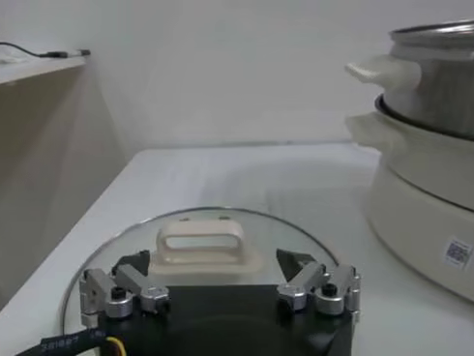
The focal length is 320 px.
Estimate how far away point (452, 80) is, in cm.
23.7
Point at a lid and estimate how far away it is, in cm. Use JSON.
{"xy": [212, 245], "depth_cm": 32.2}
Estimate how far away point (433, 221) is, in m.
0.278
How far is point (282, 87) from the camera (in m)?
0.637
